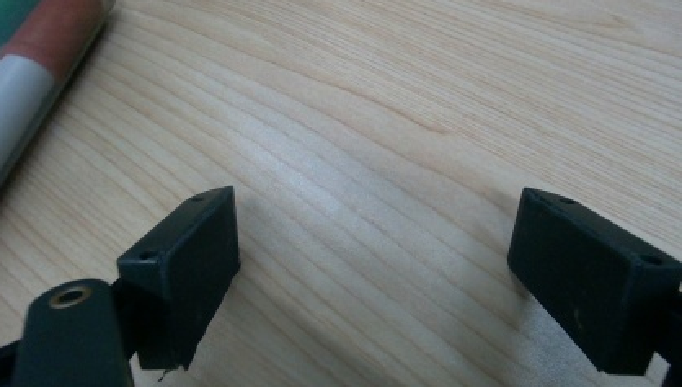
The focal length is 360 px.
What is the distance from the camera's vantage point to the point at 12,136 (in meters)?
0.110

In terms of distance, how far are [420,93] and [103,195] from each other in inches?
4.47

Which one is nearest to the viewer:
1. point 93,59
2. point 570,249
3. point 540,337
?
point 570,249

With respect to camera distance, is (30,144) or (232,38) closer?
(30,144)

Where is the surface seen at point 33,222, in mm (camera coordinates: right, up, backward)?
(-95, -9, -108)

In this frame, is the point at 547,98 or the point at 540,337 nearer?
the point at 540,337

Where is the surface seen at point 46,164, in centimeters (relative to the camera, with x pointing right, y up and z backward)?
(-9.9, 1.0, -11.8)

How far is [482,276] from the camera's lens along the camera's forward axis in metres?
0.100

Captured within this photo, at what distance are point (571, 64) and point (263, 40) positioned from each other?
123 mm

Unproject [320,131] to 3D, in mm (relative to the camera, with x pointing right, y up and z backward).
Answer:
(-7, 22, -123)

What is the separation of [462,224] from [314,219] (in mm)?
45

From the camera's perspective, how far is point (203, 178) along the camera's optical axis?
11.5 centimetres

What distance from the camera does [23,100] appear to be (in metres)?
0.113

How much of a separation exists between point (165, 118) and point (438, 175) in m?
0.098

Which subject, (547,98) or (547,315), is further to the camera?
(547,98)

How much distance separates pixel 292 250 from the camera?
0.339 feet

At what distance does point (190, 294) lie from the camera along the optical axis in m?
0.067

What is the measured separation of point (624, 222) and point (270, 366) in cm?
11.1

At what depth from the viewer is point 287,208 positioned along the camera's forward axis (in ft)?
0.361

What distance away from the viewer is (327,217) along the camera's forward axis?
0.355 feet

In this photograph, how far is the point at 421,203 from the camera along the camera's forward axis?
0.110m

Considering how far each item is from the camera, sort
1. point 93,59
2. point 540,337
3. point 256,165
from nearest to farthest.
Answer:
point 540,337
point 256,165
point 93,59

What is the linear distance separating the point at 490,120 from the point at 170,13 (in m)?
0.141
